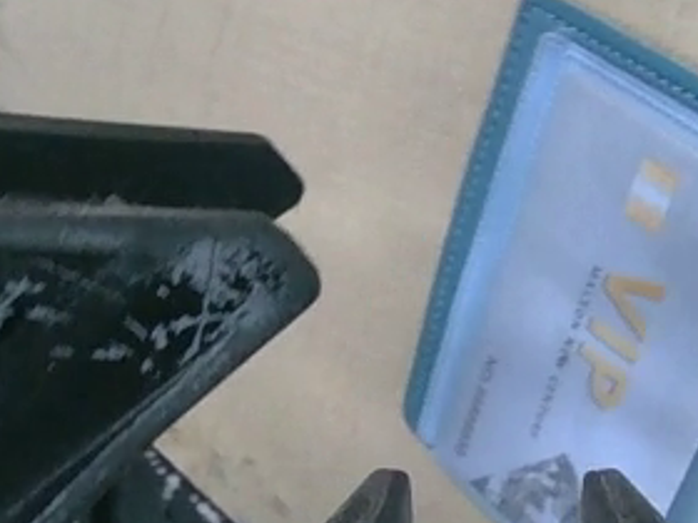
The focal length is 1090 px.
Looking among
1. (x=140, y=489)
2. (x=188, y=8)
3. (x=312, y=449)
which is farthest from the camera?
(x=140, y=489)

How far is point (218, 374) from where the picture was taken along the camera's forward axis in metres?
0.143

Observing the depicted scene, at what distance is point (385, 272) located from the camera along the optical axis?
0.259m

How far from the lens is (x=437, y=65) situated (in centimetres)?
23.6

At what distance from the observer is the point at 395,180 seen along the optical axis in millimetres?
252

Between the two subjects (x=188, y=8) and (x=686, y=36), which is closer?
(x=686, y=36)

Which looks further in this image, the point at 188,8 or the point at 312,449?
the point at 188,8

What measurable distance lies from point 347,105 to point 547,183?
0.078m

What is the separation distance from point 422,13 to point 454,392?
8.1 centimetres

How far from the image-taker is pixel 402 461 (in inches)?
10.32

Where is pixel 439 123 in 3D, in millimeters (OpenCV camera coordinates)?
(20, -30, 238)

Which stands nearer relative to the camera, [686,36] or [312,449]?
[686,36]

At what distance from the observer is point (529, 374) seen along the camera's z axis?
206 mm

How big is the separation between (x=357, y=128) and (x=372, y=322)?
0.046 meters

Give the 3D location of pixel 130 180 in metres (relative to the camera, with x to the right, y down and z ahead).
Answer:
(-0.035, -0.013, 0.187)

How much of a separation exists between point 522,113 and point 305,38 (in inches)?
3.35

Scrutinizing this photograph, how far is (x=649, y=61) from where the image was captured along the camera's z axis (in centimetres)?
19.0

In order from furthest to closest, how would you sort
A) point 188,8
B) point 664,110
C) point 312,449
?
point 188,8, point 312,449, point 664,110

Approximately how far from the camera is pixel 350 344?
27.5cm

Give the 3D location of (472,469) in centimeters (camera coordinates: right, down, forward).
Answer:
(2.6, 4.3, 22.2)

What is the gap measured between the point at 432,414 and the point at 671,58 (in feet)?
0.303

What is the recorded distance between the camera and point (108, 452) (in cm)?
14.1

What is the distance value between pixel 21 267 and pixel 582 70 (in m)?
0.102
